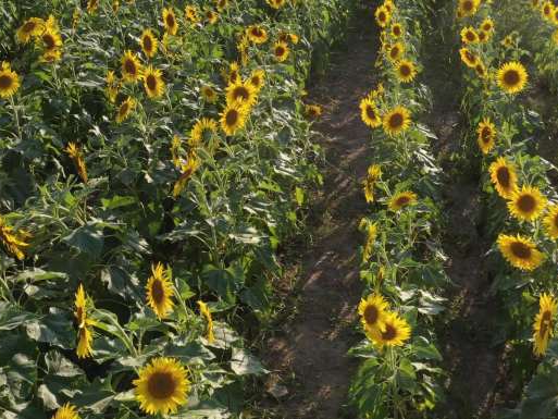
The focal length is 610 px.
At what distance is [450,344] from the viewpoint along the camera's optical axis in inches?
165

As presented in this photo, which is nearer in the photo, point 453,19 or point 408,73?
point 408,73

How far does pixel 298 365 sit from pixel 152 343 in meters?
1.42

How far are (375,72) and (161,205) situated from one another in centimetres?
516

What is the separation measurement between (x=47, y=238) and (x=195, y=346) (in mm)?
1292

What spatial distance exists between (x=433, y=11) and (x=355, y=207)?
5.34m

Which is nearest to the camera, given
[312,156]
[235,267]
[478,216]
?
[235,267]

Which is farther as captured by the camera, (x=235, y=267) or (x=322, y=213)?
(x=322, y=213)

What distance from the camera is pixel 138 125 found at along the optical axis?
15.3 feet

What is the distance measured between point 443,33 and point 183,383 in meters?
7.95

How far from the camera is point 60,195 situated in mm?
3525

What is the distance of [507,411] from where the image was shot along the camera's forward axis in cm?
302

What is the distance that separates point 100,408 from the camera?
269cm

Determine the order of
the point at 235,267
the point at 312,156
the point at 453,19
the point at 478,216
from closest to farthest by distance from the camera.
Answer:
the point at 235,267, the point at 478,216, the point at 312,156, the point at 453,19

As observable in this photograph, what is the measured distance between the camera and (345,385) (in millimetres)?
3949

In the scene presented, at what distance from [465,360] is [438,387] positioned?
0.70 m

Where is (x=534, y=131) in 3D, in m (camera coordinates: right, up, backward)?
(2.86, 0.88, -6.72)

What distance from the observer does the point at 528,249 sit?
135 inches

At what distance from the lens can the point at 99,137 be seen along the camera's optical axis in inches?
181

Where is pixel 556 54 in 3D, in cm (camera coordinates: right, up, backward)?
(332, 185, -719)

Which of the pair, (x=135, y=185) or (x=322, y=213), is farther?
(x=322, y=213)

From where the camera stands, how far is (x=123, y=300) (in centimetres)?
381

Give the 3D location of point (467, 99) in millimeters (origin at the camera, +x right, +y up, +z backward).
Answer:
(2189, 1278, -7019)
